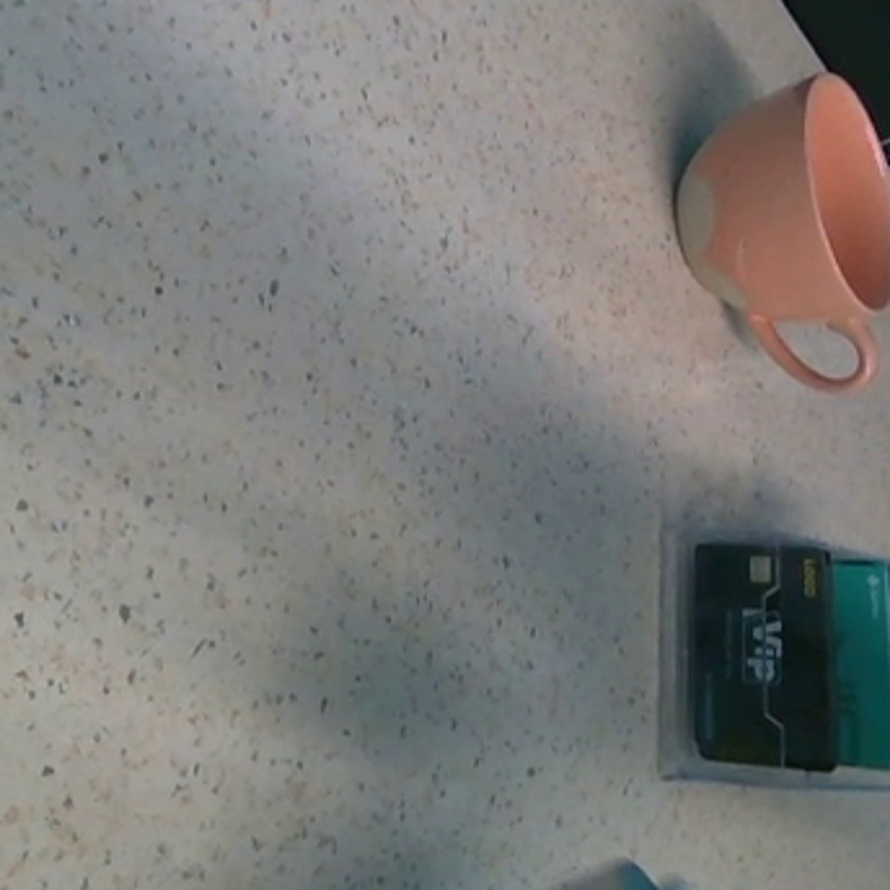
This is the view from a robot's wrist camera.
- If you push the teal card at (868, 635) toward the centre of the photo, on which side of it are you, left or right?
- Right
- If the camera rolled a full turn around its lens axis, which side of the image would the teal card at (868, 635) be on, left or right?
- Right
